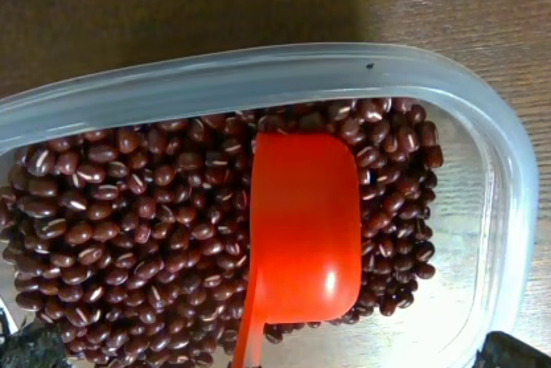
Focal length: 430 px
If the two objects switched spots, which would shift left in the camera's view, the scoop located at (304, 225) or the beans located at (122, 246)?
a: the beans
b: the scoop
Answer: b
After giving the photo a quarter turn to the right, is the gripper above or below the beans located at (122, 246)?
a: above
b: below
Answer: b
